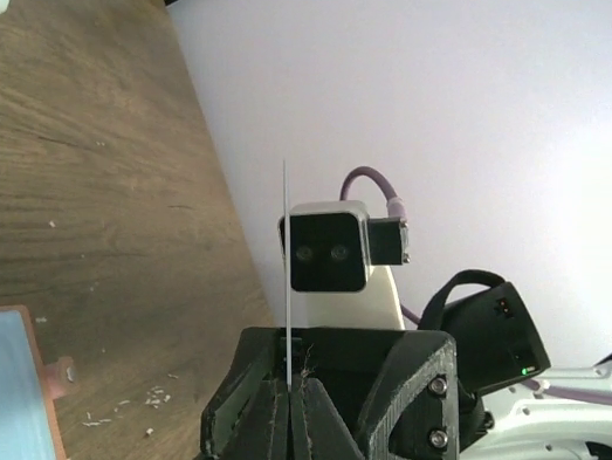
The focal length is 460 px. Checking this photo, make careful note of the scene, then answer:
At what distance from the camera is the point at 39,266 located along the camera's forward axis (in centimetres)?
31.0

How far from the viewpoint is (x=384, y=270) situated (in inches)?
9.24

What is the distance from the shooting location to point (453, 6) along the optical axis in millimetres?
759

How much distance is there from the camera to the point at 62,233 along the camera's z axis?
345 mm

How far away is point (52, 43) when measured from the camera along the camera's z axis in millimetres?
422

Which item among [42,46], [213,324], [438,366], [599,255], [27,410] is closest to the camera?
[438,366]

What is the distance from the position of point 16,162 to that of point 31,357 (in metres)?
0.147

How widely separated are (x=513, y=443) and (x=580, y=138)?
0.504 m

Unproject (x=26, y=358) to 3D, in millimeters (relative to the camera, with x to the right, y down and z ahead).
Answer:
(-167, 77, 264)

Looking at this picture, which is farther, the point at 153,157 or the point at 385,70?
the point at 385,70

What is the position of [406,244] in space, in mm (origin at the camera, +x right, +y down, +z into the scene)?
(50, 7, 229)

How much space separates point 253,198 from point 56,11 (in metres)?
0.428

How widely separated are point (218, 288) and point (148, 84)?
0.939 ft

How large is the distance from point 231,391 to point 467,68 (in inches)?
28.45

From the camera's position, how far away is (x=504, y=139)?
28.99 inches

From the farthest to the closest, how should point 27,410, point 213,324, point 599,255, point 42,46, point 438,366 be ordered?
point 599,255 > point 213,324 > point 42,46 > point 27,410 > point 438,366

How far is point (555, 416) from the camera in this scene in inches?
14.11

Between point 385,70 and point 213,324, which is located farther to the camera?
point 385,70

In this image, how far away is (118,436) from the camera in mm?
326

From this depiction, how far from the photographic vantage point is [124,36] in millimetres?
584

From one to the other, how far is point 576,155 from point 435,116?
0.218 m

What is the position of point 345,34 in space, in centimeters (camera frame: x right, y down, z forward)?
(6.7, -33.4, 79.2)

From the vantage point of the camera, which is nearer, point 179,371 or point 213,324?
point 179,371
